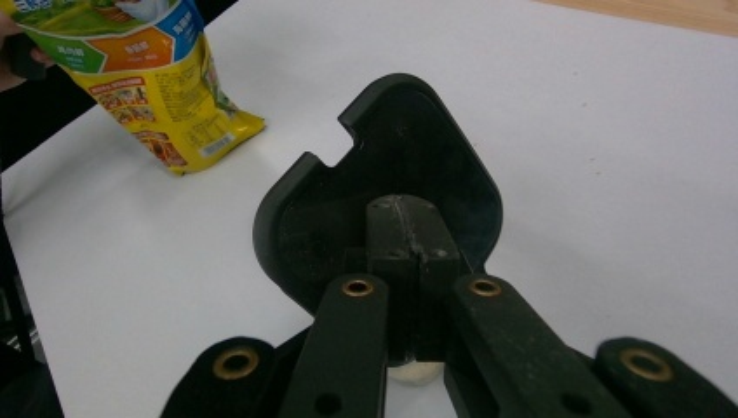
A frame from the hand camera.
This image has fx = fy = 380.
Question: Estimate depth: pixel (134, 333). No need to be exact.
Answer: 0.28 m

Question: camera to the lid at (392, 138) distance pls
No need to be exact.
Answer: 0.12 m

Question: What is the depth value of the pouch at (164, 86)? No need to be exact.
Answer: 0.29 m

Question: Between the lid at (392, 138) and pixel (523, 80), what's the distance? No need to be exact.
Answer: 0.24 m

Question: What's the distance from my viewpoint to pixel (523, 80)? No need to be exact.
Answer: 0.30 m

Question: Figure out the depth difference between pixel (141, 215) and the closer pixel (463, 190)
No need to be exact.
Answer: 0.21 m

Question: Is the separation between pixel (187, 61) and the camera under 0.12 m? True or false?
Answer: false

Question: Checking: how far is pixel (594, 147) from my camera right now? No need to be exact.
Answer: 0.25 m

